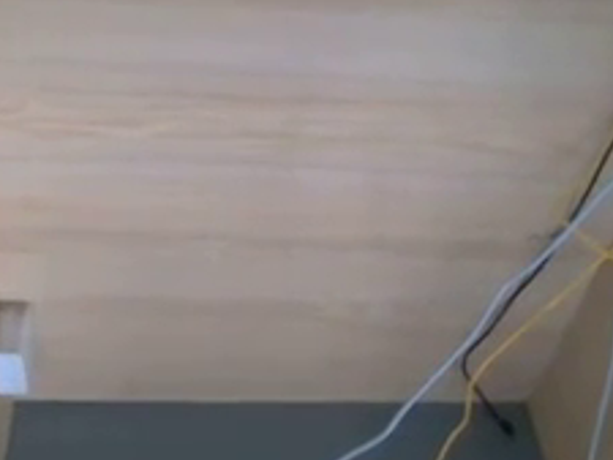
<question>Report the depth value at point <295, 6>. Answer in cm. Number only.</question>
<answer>84.5</answer>
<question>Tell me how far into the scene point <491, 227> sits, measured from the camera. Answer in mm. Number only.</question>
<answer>1065</answer>
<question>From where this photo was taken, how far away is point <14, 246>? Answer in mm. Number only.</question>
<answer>989</answer>
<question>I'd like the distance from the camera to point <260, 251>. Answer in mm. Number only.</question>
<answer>1047</answer>
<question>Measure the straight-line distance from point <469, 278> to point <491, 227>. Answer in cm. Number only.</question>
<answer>8.4</answer>
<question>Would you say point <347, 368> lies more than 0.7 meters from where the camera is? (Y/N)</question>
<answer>Y.</answer>
